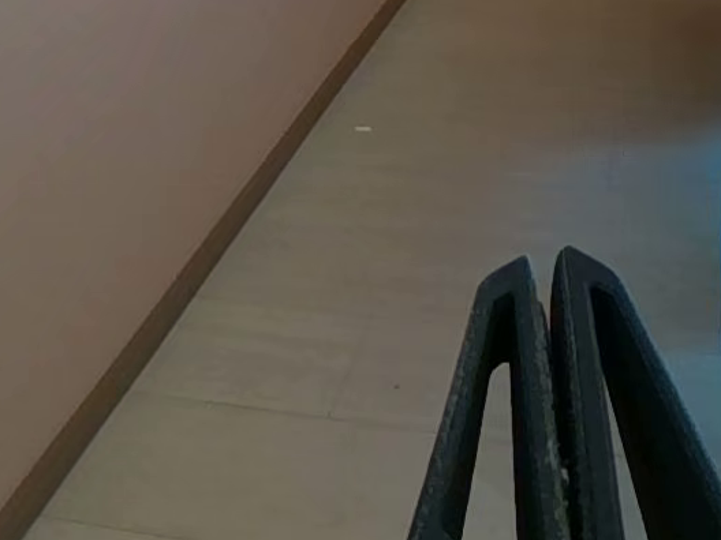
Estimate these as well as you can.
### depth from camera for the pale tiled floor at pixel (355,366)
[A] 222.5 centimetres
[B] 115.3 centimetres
B

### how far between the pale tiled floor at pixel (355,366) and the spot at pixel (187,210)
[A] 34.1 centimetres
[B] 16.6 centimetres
A

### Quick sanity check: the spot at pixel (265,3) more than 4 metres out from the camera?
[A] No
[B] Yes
A

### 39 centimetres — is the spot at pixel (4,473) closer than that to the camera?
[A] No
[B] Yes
A

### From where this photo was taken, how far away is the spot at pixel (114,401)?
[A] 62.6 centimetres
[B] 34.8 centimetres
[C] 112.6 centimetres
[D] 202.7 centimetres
C

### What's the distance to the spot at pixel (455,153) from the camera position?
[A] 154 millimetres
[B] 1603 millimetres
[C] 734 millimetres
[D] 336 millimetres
B

